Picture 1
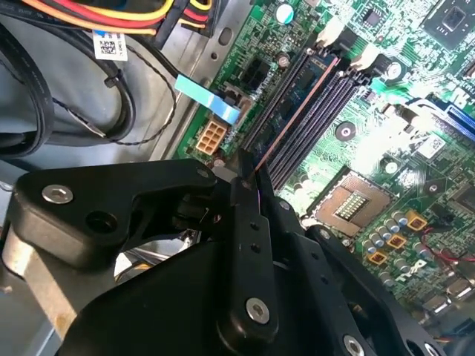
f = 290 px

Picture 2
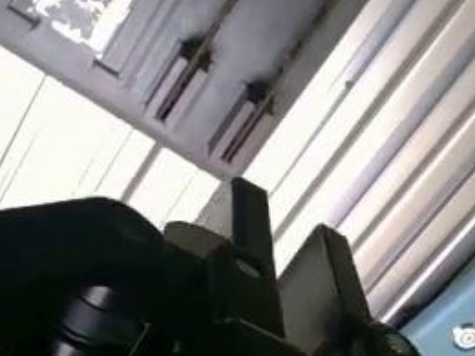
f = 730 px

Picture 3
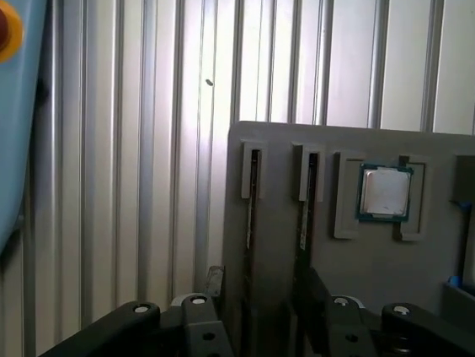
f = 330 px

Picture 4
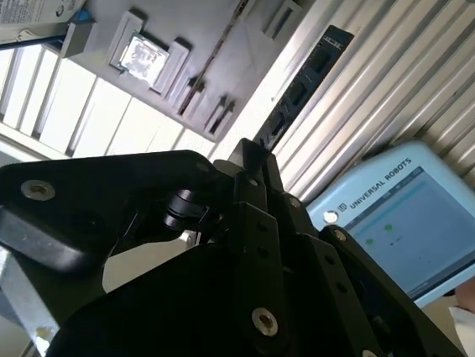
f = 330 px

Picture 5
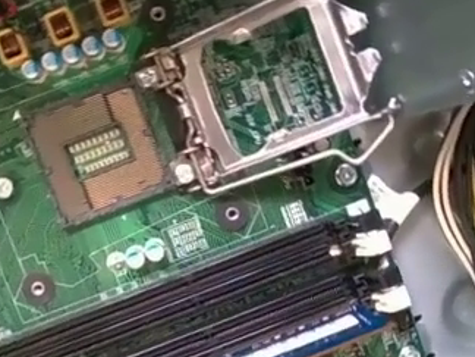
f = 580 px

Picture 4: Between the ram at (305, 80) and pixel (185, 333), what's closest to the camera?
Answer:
Pixel (185, 333).
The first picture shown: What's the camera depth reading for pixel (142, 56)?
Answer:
15.6 cm.
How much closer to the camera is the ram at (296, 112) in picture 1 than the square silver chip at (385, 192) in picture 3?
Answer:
6.2 cm.
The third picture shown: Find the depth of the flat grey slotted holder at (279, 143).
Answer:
22.5 cm.
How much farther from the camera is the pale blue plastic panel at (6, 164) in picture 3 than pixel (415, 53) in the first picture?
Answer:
4.5 cm.
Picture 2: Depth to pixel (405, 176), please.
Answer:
37.6 cm.
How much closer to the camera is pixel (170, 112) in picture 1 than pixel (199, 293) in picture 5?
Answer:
2.7 cm.
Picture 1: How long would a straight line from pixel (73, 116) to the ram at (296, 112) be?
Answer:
13.5 cm.
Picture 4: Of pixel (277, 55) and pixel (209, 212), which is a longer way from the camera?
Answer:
Pixel (277, 55).
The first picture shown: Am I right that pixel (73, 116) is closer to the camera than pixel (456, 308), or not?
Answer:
Yep.
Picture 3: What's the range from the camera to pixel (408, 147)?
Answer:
22.9 cm.
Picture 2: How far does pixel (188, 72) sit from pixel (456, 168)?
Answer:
14.8 cm.
